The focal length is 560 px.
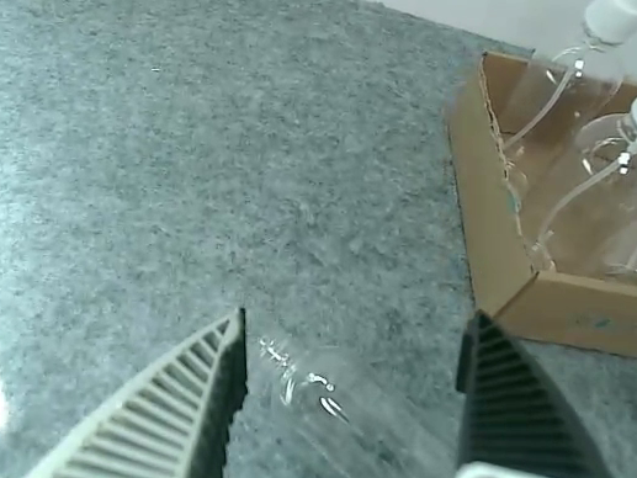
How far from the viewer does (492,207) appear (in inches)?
12.42

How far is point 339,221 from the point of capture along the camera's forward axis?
0.33 metres

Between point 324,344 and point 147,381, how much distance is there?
0.18 metres

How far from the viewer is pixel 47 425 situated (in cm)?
22.4

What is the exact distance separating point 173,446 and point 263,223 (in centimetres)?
23.0

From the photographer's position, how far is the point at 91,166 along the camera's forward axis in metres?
0.31

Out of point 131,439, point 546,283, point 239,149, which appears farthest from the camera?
point 239,149

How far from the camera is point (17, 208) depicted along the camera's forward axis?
0.28 meters

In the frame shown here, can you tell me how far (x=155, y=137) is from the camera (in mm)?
336

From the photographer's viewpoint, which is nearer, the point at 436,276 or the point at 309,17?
the point at 436,276

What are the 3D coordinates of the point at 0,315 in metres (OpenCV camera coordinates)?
(-0.146, 0.035, 0.253)

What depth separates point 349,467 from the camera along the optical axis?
246 mm

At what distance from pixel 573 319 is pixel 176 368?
0.765 feet

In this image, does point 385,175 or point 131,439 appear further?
point 385,175

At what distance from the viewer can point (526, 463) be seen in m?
0.09

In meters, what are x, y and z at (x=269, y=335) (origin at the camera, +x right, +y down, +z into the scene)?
(-0.025, 0.048, 0.277)

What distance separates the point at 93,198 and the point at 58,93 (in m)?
0.09

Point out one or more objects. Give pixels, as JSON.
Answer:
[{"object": "topless clear bottle", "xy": [340, 412]}]
